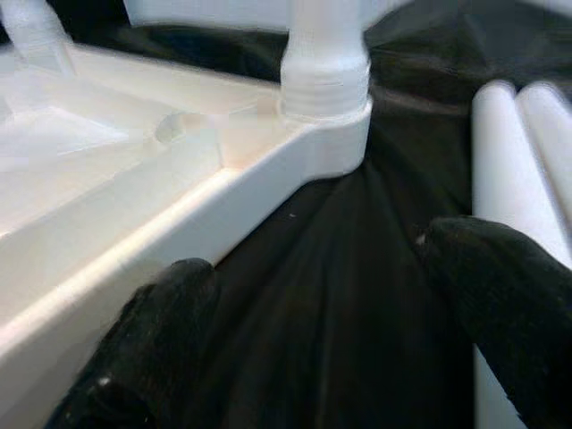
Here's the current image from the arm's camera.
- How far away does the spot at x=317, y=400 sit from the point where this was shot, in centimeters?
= 11
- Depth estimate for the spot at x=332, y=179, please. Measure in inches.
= 9
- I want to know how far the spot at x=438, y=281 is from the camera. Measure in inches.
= 4
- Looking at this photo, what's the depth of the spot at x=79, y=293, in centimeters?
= 10
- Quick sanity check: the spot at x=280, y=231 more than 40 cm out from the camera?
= no
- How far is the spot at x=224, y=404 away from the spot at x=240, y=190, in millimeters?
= 78
